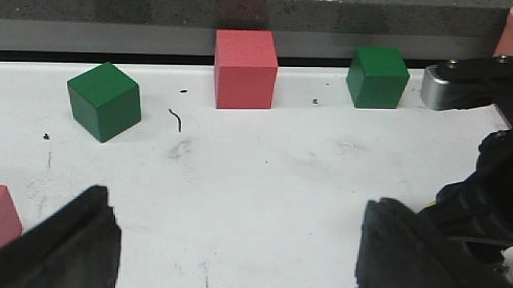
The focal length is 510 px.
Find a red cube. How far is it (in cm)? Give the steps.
Location: (245, 56)
Endpoints: (246, 30), (246, 108)
Span in pixels = 108 - 30 = 78 px
Physical span ~ 8.2 cm
Depth = focal length * physical span / span in pixels = 510 * 8.2 / 78 = 53.6 cm
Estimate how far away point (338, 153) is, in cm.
51.7
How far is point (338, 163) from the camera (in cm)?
50.7
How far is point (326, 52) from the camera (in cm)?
60.1
